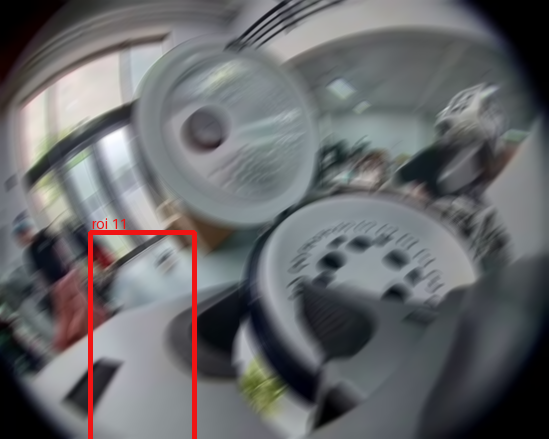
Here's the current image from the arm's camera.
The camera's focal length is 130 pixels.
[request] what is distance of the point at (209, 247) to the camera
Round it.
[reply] approx. 1.7m
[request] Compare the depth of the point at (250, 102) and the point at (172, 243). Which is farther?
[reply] the point at (172, 243)
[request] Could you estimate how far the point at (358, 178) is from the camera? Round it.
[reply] approx. 1.5m
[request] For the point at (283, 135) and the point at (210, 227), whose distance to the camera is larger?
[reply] the point at (210, 227)
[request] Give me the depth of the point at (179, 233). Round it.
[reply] approx. 1.7m
